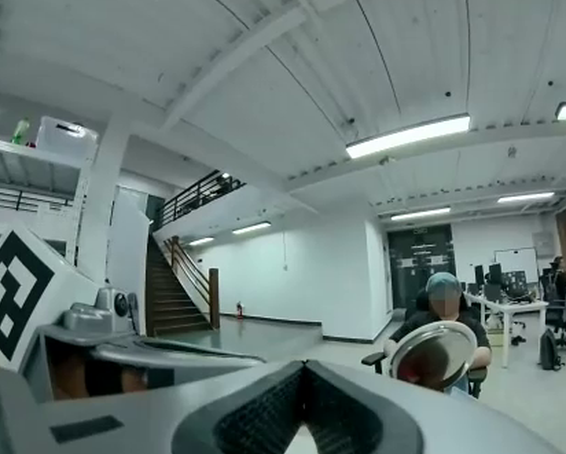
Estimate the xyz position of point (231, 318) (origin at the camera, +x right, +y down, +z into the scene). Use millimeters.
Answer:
(-1442, 2418, 5212)

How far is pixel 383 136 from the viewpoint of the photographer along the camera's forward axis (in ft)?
5.733

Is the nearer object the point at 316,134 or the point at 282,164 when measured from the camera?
the point at 316,134

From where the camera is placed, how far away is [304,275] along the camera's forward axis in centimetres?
436.1

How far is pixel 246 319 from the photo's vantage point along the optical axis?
500.8 centimetres

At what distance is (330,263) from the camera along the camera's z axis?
4055 millimetres

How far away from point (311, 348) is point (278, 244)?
2.516 m

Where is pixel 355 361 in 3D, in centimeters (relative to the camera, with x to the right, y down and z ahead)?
(104.0, 196.6, 252.9)

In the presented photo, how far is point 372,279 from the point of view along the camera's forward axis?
143.97 inches

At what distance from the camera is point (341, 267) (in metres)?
3.891

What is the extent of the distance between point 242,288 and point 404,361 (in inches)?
217.63

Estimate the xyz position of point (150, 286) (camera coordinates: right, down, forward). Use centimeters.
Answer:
(-234.8, 96.5, 327.3)

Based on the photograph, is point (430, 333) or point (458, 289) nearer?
point (430, 333)

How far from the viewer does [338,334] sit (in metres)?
3.613

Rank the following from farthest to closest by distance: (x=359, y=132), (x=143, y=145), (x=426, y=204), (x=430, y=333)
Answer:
(x=143, y=145), (x=426, y=204), (x=359, y=132), (x=430, y=333)

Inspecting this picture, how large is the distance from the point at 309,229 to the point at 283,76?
10.583ft

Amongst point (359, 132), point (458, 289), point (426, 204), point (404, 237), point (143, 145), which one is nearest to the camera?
point (458, 289)

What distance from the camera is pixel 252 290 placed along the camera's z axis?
16.990ft

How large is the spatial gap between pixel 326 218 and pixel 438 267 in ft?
10.308

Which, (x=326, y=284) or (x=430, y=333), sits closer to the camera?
(x=430, y=333)

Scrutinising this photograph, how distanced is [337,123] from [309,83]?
59.8cm

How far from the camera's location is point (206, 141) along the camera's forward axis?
2354 mm

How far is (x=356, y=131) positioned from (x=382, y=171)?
3.594 feet
